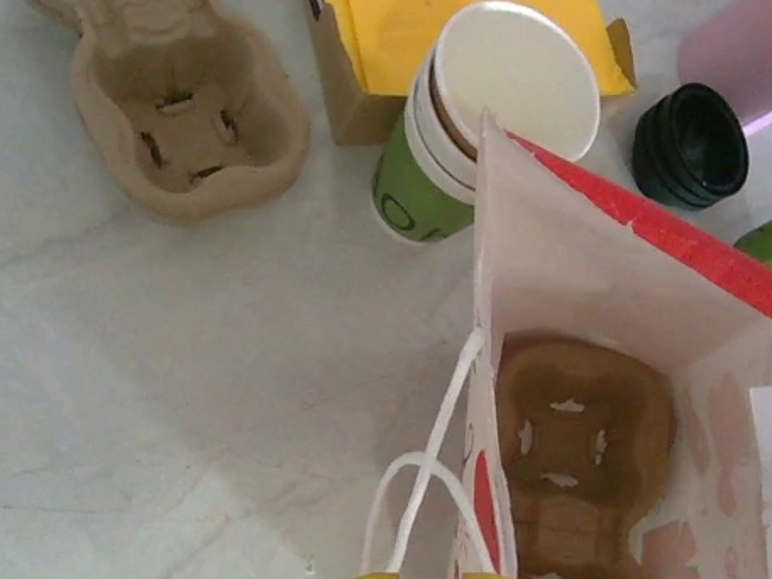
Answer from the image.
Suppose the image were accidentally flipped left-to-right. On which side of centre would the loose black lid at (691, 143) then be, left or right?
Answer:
left
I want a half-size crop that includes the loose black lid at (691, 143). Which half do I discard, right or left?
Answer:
left
